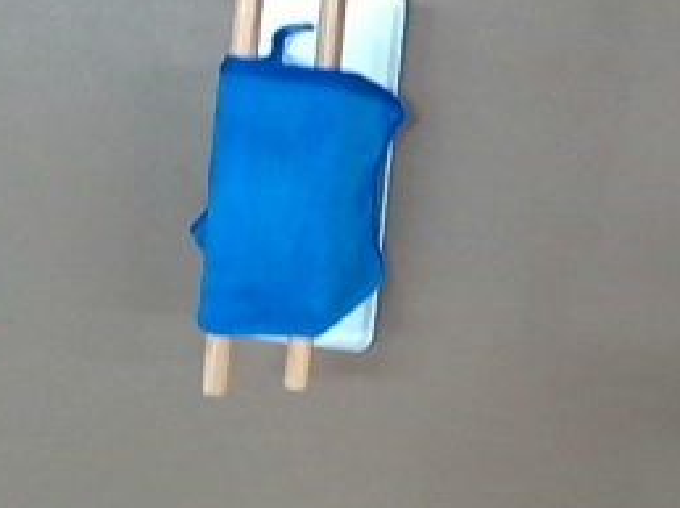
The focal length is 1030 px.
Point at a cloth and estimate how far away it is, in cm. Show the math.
Pixel: (285, 230)
Edges: (278, 336), (310, 69)
Size in pixels = √((310 − 278)² + (336 − 69)²) = 269 px
Real size ≈ 14.9 cm
Distance = focal length × real size / size in pixels = 1030 × 14.9 / 269 = 57.1 cm
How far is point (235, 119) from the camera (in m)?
0.544
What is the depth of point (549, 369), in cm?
68.8
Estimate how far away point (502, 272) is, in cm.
68.3
